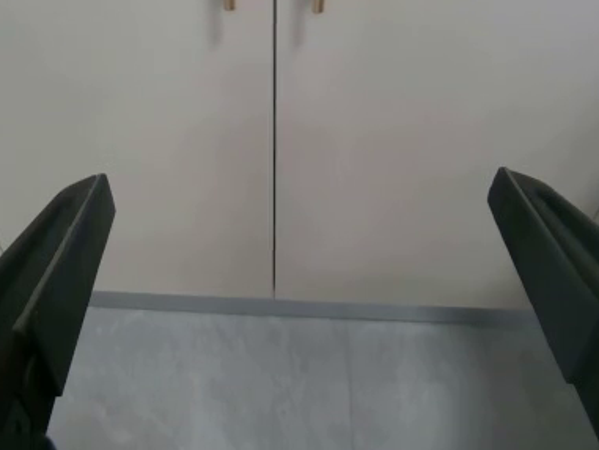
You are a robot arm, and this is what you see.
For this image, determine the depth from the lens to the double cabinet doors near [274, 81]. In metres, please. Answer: 0.533 m
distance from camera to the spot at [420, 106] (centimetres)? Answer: 55.5 cm
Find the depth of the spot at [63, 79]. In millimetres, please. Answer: 528 mm
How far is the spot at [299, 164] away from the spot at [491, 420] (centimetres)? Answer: 50.2 cm
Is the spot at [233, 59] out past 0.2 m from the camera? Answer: Yes
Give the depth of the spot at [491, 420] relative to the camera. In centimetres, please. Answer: 79.5 cm
